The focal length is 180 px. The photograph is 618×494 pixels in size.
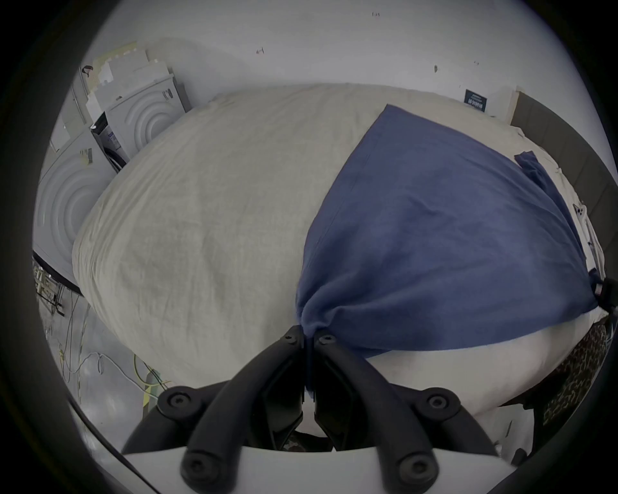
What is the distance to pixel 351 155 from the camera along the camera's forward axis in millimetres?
216

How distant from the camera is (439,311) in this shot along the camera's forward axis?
110 mm

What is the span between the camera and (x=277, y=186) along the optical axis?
198mm

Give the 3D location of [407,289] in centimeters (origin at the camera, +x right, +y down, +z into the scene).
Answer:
(7.3, 3.1, 12.1)

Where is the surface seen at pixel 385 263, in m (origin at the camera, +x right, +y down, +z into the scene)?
(0.058, 0.012, 0.133)

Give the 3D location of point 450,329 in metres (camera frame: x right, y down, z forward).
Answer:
(0.108, 0.063, 0.103)

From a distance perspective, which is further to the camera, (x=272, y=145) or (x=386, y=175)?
(x=272, y=145)

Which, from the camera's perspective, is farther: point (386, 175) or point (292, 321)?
point (386, 175)

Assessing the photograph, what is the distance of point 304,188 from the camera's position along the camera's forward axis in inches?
7.47

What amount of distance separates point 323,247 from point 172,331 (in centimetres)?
15.4

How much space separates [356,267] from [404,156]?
179 mm

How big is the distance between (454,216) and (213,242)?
251 millimetres

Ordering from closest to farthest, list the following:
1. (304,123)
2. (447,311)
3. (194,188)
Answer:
(447,311) → (194,188) → (304,123)

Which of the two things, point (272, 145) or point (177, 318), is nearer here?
point (177, 318)

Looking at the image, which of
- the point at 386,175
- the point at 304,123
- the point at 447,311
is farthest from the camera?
the point at 304,123

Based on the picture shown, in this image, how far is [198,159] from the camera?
0.907ft

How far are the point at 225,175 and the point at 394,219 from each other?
222 mm

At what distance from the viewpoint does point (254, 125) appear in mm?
323

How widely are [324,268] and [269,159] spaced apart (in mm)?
182

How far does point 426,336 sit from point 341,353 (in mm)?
78

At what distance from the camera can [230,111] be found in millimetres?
456

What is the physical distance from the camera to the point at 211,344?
115 millimetres

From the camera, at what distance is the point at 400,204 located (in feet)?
0.53
